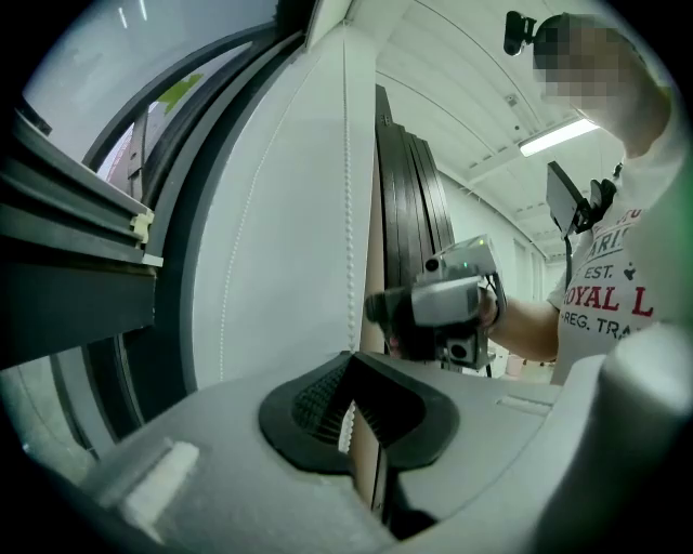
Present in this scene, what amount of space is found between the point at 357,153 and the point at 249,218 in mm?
221

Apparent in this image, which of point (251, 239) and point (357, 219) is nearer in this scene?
point (251, 239)

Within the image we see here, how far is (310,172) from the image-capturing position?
0.768 feet

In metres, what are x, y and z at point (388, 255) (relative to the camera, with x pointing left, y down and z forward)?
(-0.080, -0.040, 0.326)

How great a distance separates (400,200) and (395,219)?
2.12 inches

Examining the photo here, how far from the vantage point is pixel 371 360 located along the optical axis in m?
0.091

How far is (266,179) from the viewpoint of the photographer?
211 mm

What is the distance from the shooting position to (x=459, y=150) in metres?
1.609

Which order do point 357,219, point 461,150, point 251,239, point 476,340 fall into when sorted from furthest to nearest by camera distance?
point 461,150
point 357,219
point 251,239
point 476,340

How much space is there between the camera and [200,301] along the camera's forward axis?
0.564 feet

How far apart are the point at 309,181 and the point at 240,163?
0.372ft

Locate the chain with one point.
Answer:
[348, 195]

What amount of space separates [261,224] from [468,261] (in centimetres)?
26.1

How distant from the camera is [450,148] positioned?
161.6 cm

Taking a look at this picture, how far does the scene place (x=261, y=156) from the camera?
0.209 metres

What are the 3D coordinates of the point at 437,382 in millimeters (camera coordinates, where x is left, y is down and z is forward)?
(-42, 50, 63)

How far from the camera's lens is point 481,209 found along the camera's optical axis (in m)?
2.323

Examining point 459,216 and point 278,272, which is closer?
point 278,272
